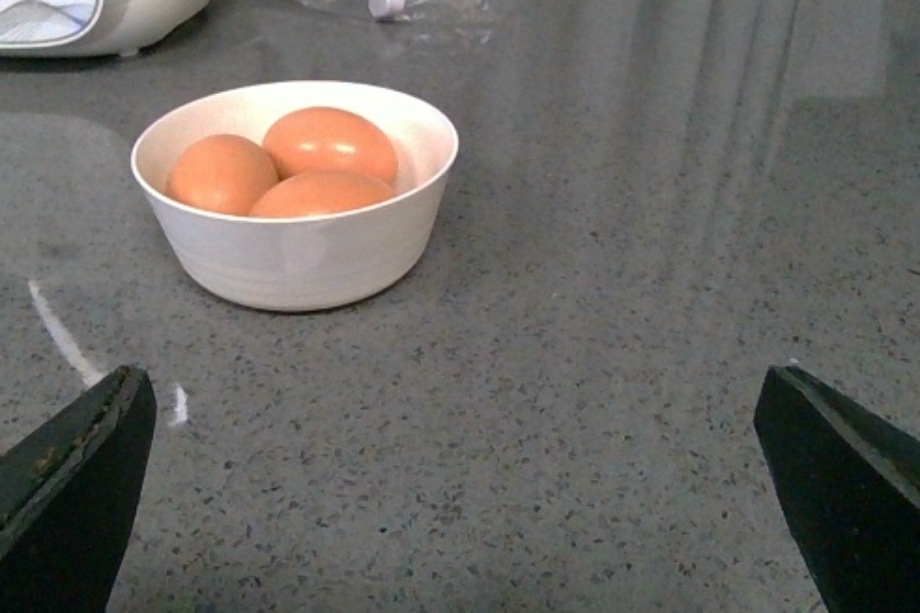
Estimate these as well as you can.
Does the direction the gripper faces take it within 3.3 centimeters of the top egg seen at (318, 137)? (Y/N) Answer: N
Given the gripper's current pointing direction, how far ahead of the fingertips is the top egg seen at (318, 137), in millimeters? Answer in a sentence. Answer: Moving straight along its axis, the tool tip reaches the level of the top egg seen at (318, 137) after 194 millimeters.
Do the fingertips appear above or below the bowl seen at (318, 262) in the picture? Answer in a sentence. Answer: In the picture, the fingertips are below the bowl seen at (318, 262).
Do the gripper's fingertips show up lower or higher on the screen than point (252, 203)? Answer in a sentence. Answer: In the picture, the gripper's fingertips appear lower than point (252, 203).
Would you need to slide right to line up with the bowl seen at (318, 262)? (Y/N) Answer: N
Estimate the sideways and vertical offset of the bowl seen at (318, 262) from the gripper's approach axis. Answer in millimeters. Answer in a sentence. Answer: The alignment correction needed for the bowl seen at (318, 262) in gripper coordinates is 28 millimeters to the left and 60 millimeters down.
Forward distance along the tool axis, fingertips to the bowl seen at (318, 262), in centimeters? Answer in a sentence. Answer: Along where the gripper points, the separation between its tips and the bowl seen at (318, 262) is 12.2 centimeters.
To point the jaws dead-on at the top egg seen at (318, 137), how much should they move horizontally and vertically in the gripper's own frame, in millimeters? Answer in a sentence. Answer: To line the gripper up with the top egg seen at (318, 137) in its own frame, it should move 33 millimeters to the left and 49 millimeters down.
